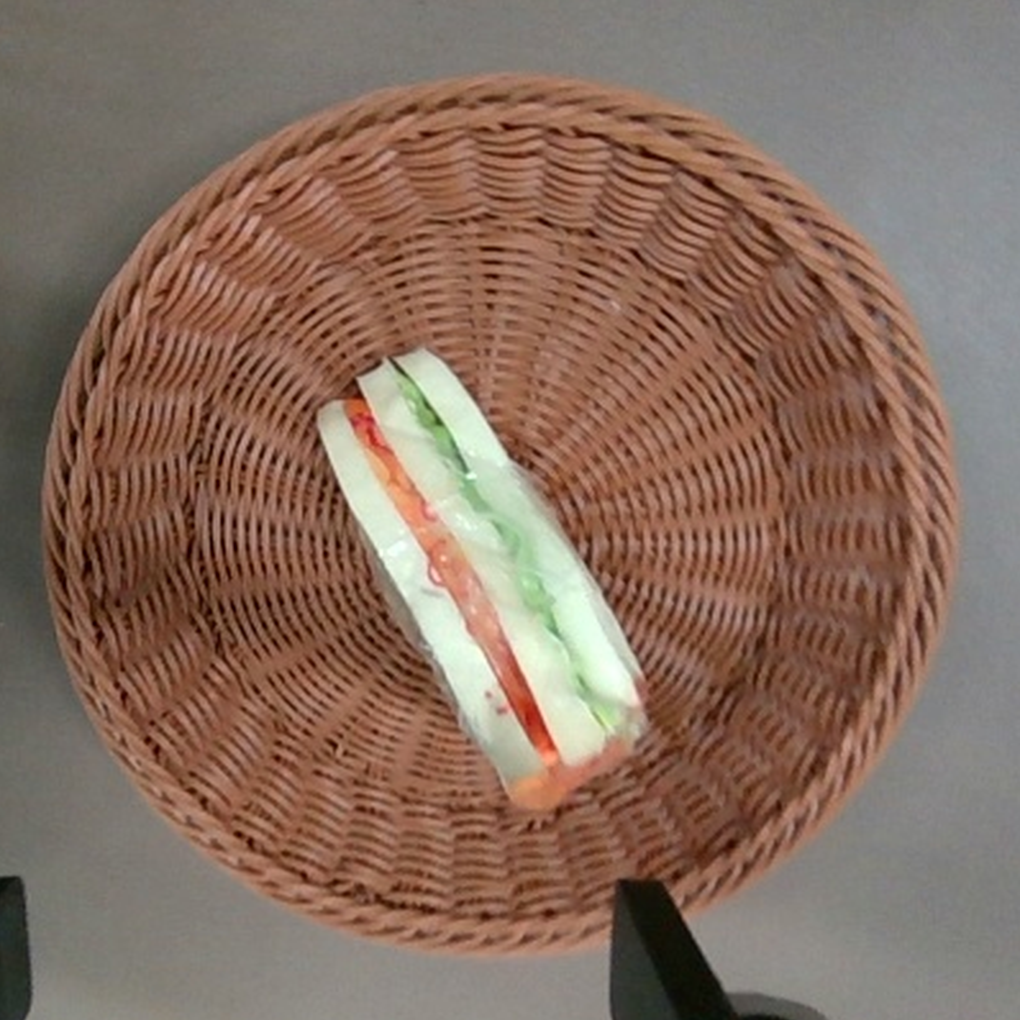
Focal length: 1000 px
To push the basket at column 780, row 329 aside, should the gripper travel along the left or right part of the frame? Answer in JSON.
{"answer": "right"}
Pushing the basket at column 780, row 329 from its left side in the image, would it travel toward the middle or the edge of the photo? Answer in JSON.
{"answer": "the edge"}
